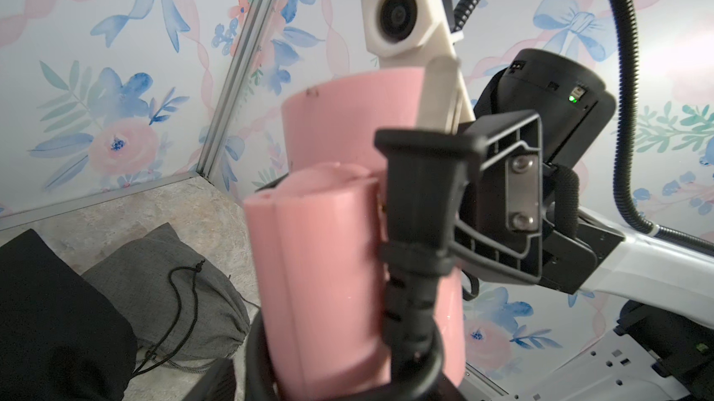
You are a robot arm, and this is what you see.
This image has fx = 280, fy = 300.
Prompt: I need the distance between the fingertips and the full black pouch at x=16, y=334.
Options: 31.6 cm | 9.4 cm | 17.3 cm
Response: 31.6 cm

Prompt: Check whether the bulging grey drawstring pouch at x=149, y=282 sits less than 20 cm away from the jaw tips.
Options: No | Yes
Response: No

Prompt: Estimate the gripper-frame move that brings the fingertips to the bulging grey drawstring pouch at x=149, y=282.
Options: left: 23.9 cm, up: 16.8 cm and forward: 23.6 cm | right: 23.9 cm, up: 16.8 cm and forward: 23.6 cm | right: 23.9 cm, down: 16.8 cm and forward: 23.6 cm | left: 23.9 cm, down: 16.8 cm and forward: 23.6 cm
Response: left: 23.9 cm, down: 16.8 cm and forward: 23.6 cm

